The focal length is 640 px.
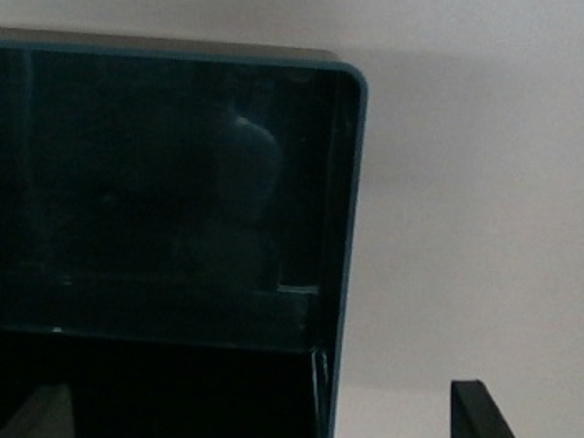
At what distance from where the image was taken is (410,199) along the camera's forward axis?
441mm

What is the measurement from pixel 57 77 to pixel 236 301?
0.658 feet

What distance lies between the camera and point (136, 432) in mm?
413

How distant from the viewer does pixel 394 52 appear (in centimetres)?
40.3

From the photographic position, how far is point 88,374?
45.8 cm

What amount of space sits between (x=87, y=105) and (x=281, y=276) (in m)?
0.180

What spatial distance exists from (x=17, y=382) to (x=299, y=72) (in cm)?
28.2

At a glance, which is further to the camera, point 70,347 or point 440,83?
point 70,347

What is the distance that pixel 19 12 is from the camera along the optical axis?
408mm

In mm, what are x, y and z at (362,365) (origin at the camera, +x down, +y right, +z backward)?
(109, 53, -494)

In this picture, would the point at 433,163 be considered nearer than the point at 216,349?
Yes

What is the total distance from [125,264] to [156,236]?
0.034 m

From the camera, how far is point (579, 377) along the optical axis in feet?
1.594

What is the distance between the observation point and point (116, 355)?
1.569 feet

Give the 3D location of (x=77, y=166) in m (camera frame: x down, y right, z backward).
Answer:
(-0.037, -0.149, -0.446)

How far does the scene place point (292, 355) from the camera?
48.7 centimetres

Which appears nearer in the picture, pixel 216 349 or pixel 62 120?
pixel 62 120

